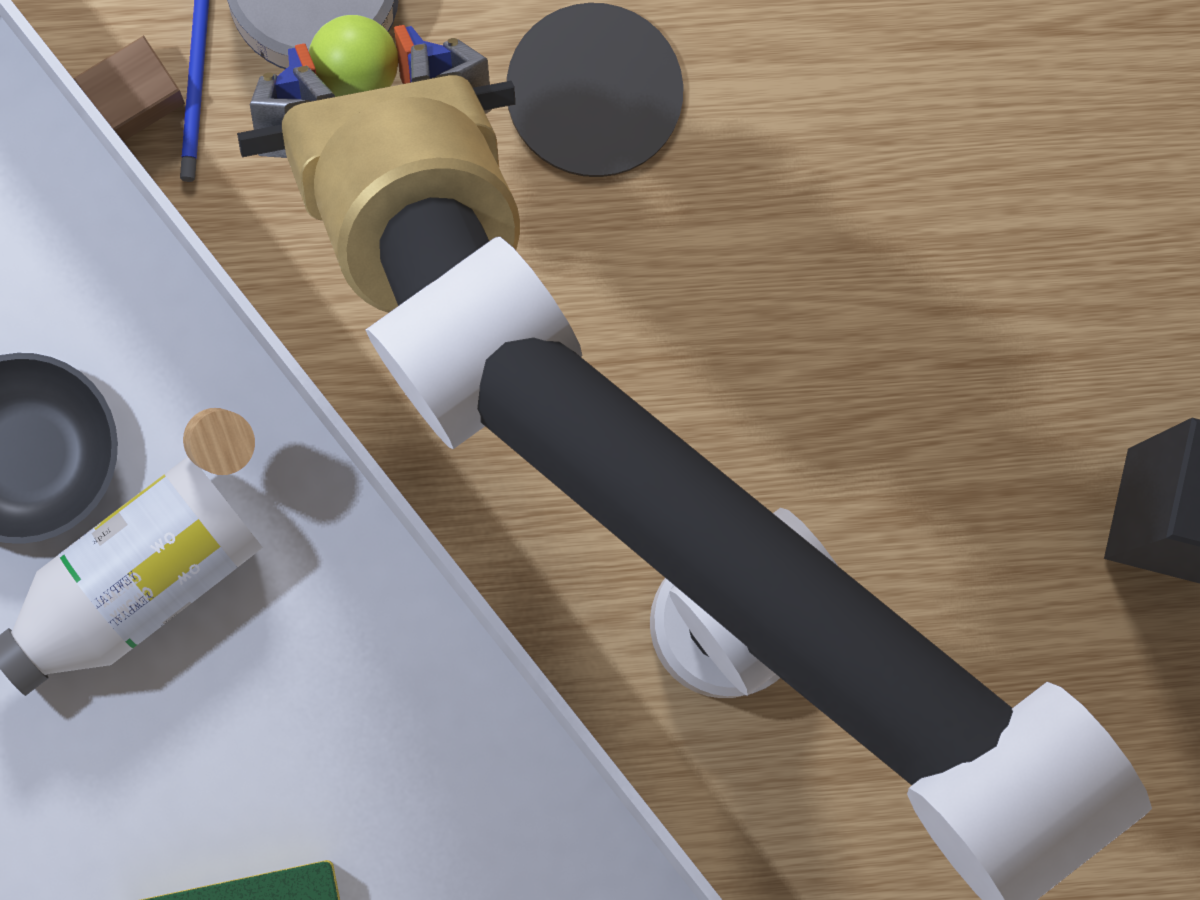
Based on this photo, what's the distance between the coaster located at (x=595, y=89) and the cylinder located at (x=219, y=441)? 26.8 centimetres
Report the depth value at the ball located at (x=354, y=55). 105.6 centimetres
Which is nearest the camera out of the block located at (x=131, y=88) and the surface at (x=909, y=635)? The surface at (x=909, y=635)
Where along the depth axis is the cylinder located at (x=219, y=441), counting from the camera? 111.0 centimetres
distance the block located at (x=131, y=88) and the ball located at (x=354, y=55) 17.3 centimetres
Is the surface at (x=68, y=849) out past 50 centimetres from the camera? Yep
